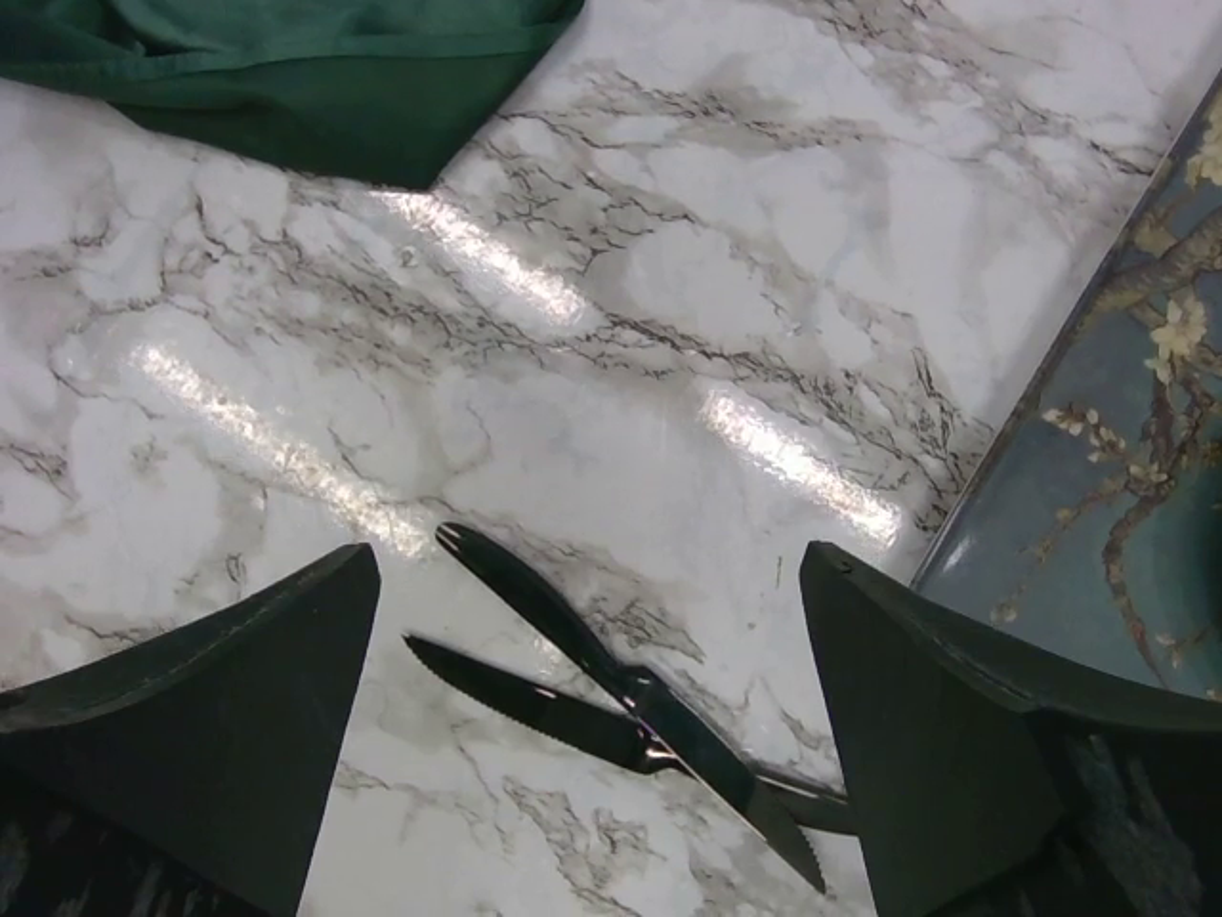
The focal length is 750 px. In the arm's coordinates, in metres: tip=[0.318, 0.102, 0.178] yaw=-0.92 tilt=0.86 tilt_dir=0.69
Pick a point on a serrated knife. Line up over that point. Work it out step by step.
Serrated knife: at (600, 728)
Going straight down, the gripper lands at: (617, 505)
Offset right in the image ≈ -0.008 m
Offset up in the image ≈ -0.093 m
Image right, in the arm's axes = (cos(yaw), sin(yaw)) = (cos(-0.92), sin(-0.92)) = (0.606, -0.796)
Image up, in the arm's axes = (-sin(yaw), cos(yaw)) = (0.796, 0.606)
Move = offset right × image right + offset up × image up = -0.008 × (0.606, -0.796) + (-0.093) × (0.796, 0.606) = (-0.079, -0.050) m
Goal = tip + move = (0.318, 0.102) + (-0.079, -0.050) = (0.239, 0.052) m
Length of the move = √((-0.079)² + (-0.050)²) = 0.093 m
Lined up to begin with (within 0.02 m)? 0.093 ≥ 0.02, so no
